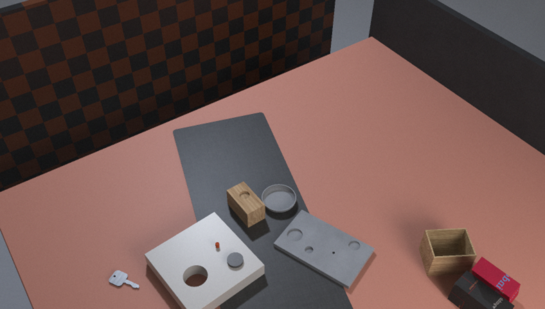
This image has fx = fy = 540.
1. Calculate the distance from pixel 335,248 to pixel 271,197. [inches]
6.8
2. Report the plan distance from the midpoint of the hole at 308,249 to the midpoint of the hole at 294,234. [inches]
1.6
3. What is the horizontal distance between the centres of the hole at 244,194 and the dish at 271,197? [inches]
2.7
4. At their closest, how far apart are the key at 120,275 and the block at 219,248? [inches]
1.3
